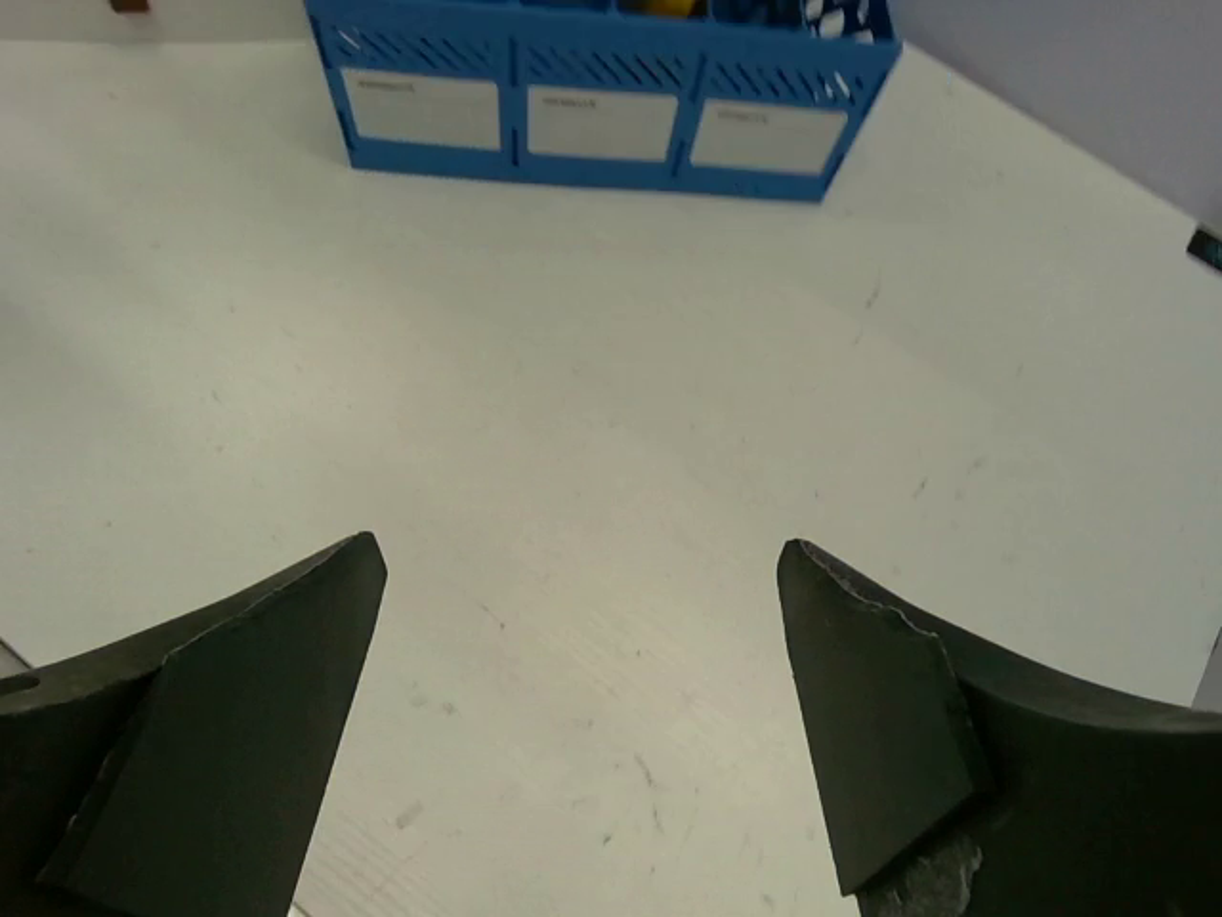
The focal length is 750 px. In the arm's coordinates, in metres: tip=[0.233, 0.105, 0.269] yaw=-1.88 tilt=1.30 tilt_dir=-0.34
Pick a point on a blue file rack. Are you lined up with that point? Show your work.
Blue file rack: at (592, 106)
Where the gripper would land if it went straight down: (544, 699)
Offset right in the image: about 0.013 m
Offset up in the image: about 0.324 m
Image right, in the arm's axes = (cos(yaw), sin(yaw)) = (cos(-1.88), sin(-1.88)) = (-0.304, -0.953)
Image up, in the arm's axes = (-sin(yaw), cos(yaw)) = (0.953, -0.304)
Move = offset right * image right + offset up * image up = 0.013 * (-0.304, -0.953) + 0.324 * (0.953, -0.304) = (0.305, -0.111) m
Goal = tip + move = (0.233, 0.105) + (0.305, -0.111) = (0.538, -0.006) m
Distance to move = sqrt(0.305^2 + (-0.111)^2) = 0.325 m
Lined up (within 0.02 m)? 0.325 >= 0.02, so no
